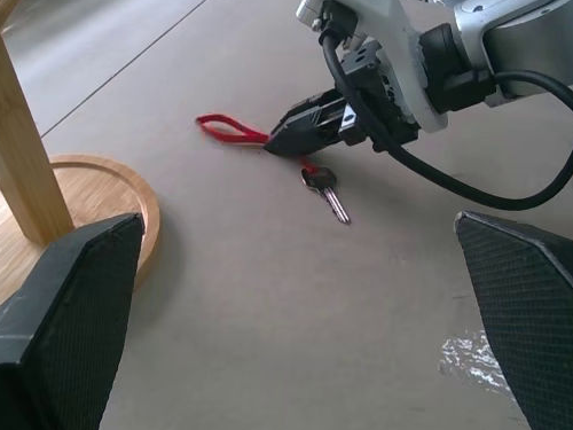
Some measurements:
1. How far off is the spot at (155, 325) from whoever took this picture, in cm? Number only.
23.0
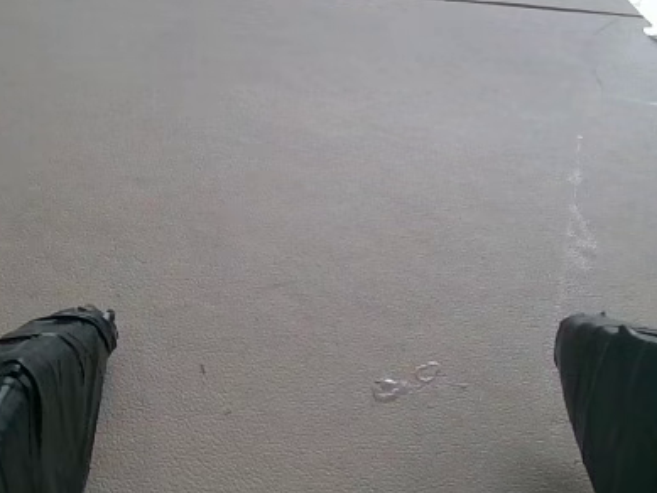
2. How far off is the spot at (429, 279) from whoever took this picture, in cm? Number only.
12.9
